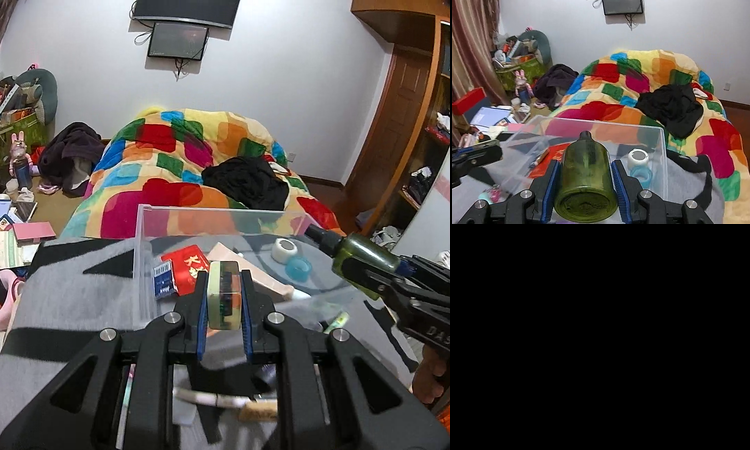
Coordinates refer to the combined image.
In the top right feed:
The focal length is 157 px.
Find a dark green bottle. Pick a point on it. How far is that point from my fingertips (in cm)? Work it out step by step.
Where the fingertips would meet: at (585, 169), depth ≈ 12.9 cm
Dark green bottle: at (585, 183), depth ≈ 8.6 cm
Ahead = object depth - fingertip depth = 8.6 - 12.9 = -4.3 cm
Right of the fingertips ≈ 0.0 cm
Down from the fingertips ≈ -0.4 cm
Distance = √(ahead² + right² + down²) = √((-4.3)² + 0.0² + (-0.4)²) = 4.3 cm
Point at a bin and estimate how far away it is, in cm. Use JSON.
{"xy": [663, 160], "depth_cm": 18.3}
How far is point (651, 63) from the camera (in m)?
0.754
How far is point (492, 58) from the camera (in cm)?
169.6
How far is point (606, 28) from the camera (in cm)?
144.1
